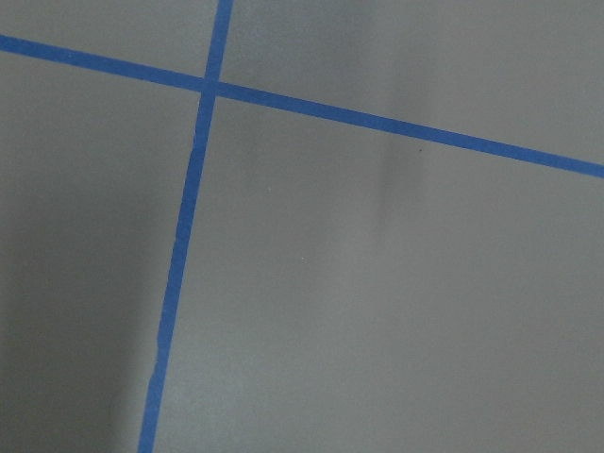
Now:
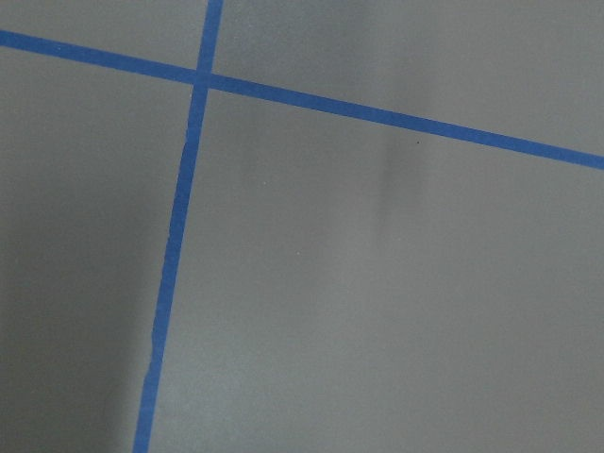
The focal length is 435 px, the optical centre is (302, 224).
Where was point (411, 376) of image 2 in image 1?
[411, 379]
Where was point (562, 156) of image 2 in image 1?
[561, 164]
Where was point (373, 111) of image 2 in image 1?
[376, 119]
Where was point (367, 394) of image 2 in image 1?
[369, 398]
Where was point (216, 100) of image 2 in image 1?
[223, 107]
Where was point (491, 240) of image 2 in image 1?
[491, 246]
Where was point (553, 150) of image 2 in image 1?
[553, 158]
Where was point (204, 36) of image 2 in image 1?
[211, 45]
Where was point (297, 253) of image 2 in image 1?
[301, 258]
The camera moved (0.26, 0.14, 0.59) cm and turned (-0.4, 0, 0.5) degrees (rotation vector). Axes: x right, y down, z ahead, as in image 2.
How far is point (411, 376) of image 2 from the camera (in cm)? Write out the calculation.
In image 1: (411, 379)
Lens distortion: small
Corrected for the turn = (411, 379) rotated by (0.4, 0, -0.5) degrees = (412, 375)
Disparity in x = 412 - 411 = 1 px, too small to triangulate
Depth ~ 33.3 cm
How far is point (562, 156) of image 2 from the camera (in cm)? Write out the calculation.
In image 1: (561, 164)
Lens distortion: small
Corrected for the turn = (561, 164) rotated by (0.4, 0, -0.5) degrees = (561, 159)
Disparity in y = 159 - 156 = 3 px, too small to triangulate
Depth ~ 34.8 cm
